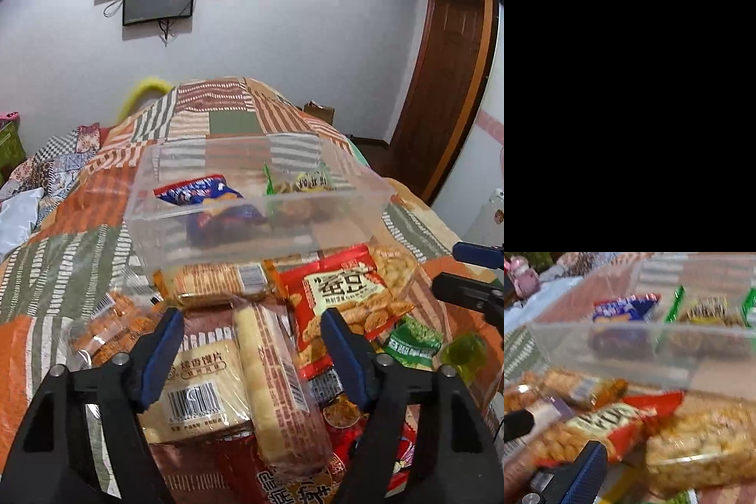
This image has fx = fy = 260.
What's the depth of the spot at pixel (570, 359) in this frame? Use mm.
approx. 293 mm

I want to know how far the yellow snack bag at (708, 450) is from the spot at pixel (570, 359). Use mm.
approx. 191 mm

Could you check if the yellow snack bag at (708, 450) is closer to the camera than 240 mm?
yep

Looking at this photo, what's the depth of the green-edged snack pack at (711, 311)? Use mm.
approx. 235 mm

